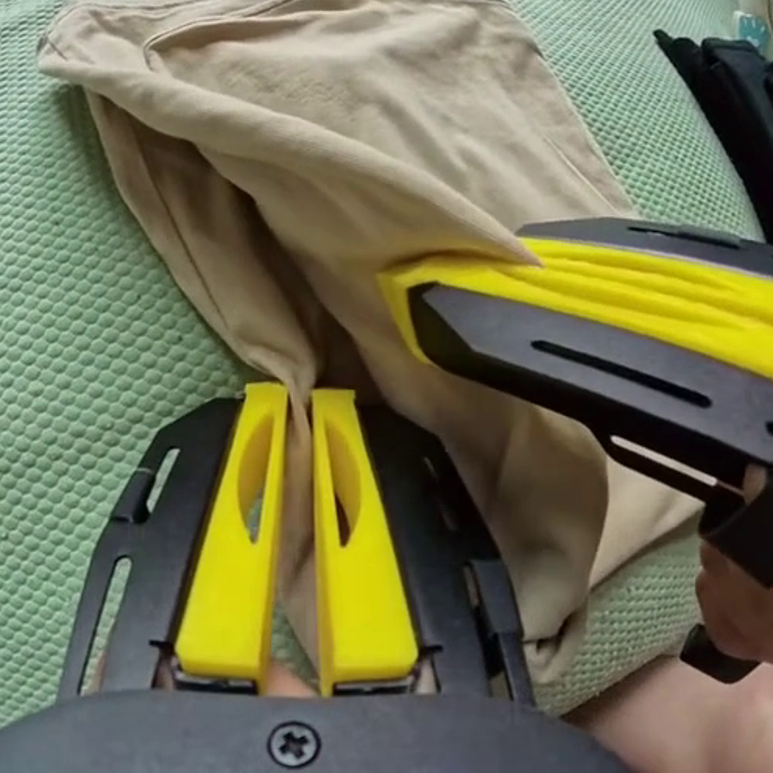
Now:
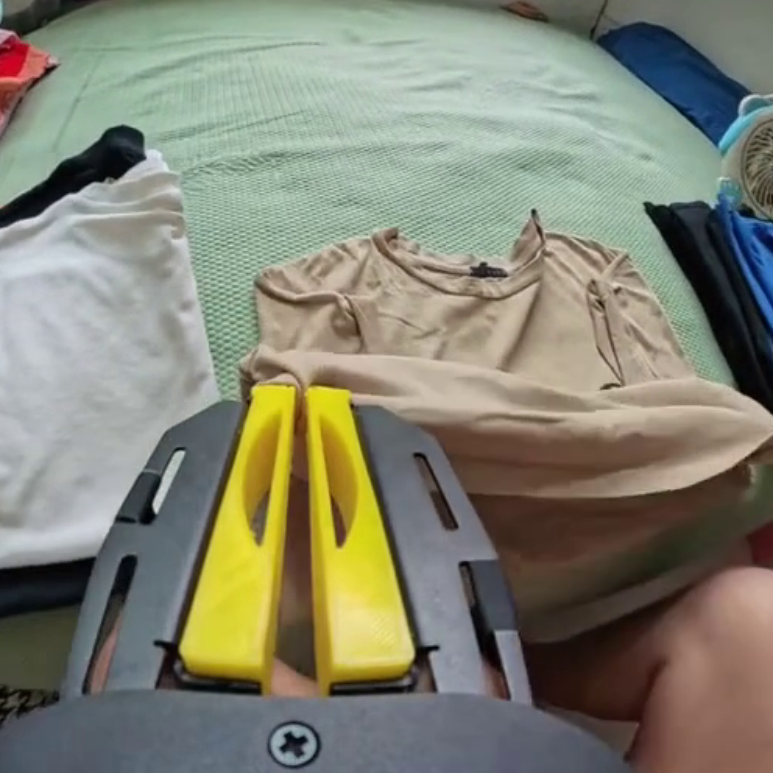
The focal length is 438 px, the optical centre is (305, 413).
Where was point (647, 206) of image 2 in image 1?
[659, 36]
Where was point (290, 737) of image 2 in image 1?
on the gripper
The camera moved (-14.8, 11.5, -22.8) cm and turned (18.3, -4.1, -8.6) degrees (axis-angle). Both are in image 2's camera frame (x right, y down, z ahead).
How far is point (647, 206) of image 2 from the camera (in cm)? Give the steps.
In image 1: (659, 36)
Lens distortion: too large to triangulate
Estimated depth ≈ 52.9 cm
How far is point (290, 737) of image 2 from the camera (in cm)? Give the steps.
In image 1: it moves with the camera, so can't triangulate
Estimated depth ≈ 5.0 cm
